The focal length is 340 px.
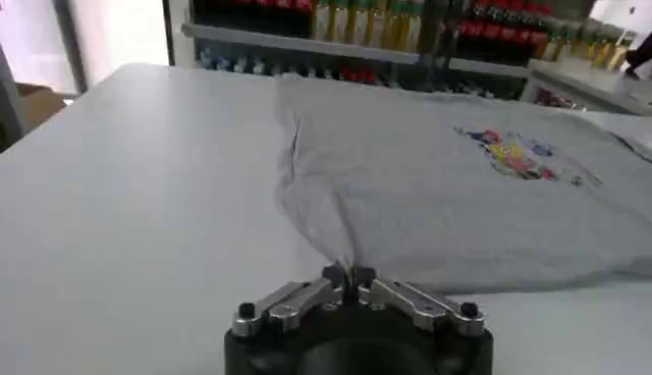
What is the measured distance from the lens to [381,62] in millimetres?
1480

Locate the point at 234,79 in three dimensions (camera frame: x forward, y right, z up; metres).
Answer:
(0.536, -0.147, 0.179)

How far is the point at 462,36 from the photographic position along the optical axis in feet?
4.373

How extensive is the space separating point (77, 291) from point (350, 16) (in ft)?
4.204

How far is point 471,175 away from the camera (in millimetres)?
372

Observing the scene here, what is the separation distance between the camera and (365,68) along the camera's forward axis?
145.3 cm

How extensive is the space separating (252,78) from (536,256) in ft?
1.546

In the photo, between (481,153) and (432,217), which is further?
(481,153)

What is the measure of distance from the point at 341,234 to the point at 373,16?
47.38 inches

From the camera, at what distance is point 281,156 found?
35.0 cm

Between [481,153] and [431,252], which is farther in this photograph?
[481,153]

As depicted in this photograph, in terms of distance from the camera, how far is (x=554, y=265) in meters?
0.264

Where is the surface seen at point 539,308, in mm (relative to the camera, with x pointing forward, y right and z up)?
(228, 146, -80)

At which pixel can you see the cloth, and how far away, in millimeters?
(438,194), 329 millimeters

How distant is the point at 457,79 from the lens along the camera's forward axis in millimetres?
1580

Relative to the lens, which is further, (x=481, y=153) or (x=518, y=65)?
(x=518, y=65)

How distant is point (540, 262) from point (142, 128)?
40.1cm

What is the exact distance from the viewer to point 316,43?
1.230m
